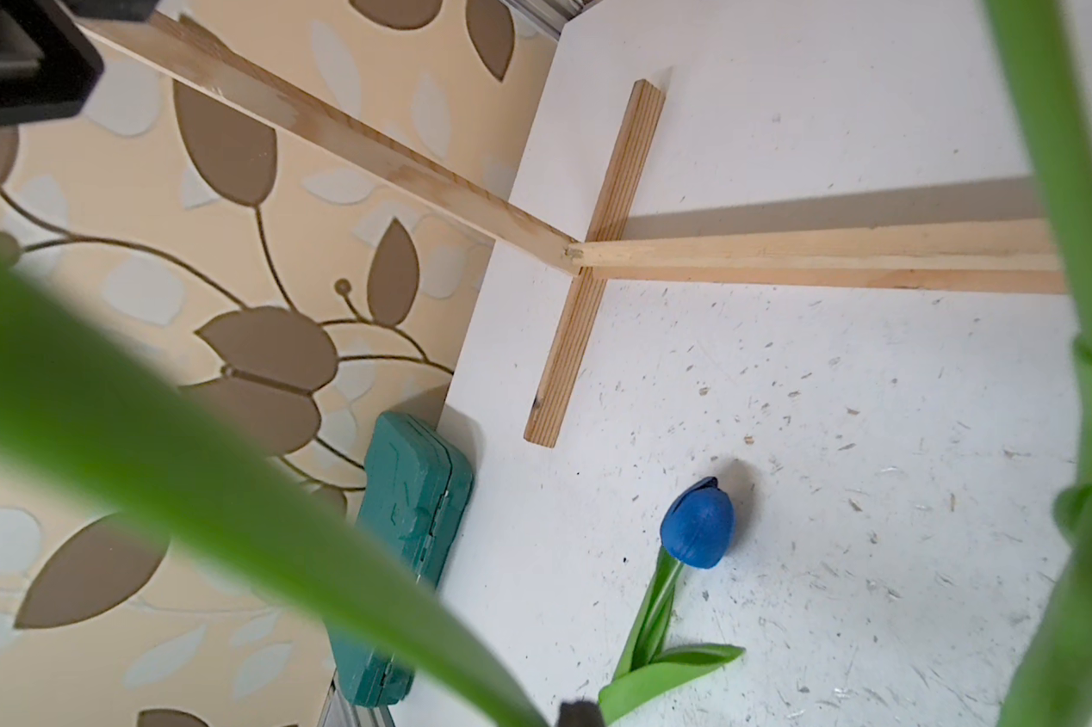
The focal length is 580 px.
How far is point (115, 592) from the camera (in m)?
0.605
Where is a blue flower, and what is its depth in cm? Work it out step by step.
Position in the image: (698, 524)
Endpoints: (677, 560), (723, 491)
Size in the image = √((723 − 677)² + (560 − 491)²) = 83 px
Physical size ≈ 3.9 cm
Distance from the camera = focal length × physical size / size in the image = 580 × 3.9 / 83 = 27.3 cm
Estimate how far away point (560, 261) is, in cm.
42.4
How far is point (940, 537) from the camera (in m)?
0.222
